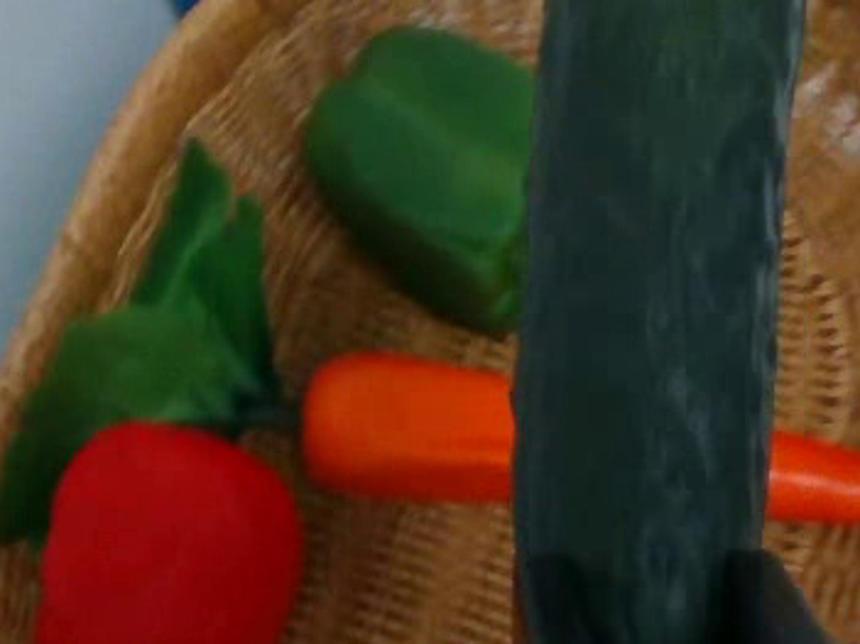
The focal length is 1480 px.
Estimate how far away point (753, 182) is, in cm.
17.7
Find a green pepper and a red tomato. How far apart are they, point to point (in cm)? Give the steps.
Green pepper: at (420, 138), depth ≈ 40.6 cm
Red tomato: at (175, 544), depth ≈ 37.2 cm
Offset in the image plane ≈ 12.6 cm
Depth offset = 40.6 − 37.2 = 3.4 cm
Distance = √(offset in the image plane² + depth offset²) = √(12.6² + 3.4²) = 13.1 cm
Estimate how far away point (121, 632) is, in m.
0.37
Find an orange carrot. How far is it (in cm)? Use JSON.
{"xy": [398, 427], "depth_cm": 40.5}
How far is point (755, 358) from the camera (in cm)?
18.2
